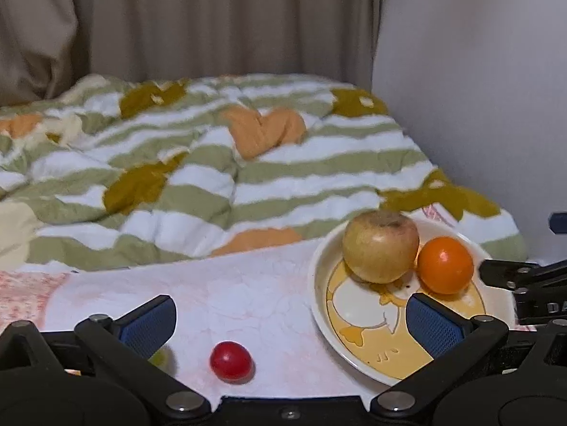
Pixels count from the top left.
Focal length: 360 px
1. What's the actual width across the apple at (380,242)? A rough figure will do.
about 7 cm
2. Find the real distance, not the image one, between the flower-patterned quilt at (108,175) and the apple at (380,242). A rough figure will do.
about 65 cm
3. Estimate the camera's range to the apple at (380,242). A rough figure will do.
about 31 cm
